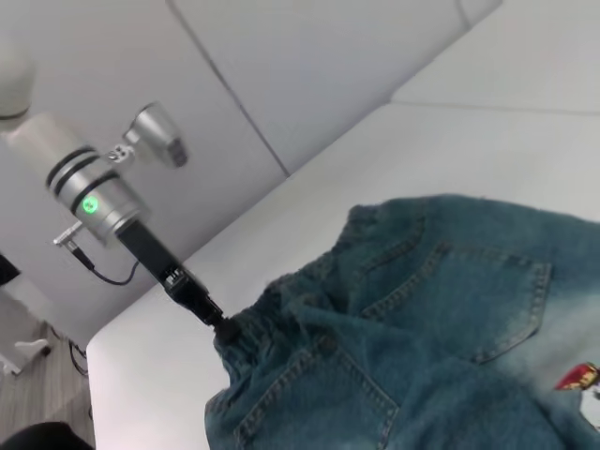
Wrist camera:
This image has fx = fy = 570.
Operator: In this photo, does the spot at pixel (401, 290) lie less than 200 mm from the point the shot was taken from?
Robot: No.
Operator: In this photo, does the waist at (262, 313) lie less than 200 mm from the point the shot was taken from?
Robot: No.
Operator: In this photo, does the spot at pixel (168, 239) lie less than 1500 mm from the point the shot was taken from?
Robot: Yes.
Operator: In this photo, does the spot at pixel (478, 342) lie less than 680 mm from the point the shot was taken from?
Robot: Yes.
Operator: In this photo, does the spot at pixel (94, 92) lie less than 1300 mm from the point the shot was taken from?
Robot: Yes.
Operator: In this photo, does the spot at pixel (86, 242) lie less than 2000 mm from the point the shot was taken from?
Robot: Yes.
